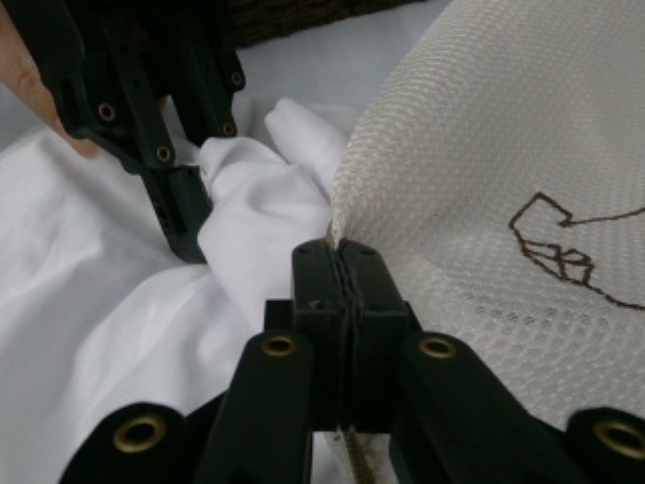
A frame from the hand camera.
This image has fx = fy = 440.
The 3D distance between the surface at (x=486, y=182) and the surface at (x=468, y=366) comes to 0.13 meters.
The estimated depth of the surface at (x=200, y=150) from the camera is 0.17 meters.
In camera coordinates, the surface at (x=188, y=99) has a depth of 0.18 meters.
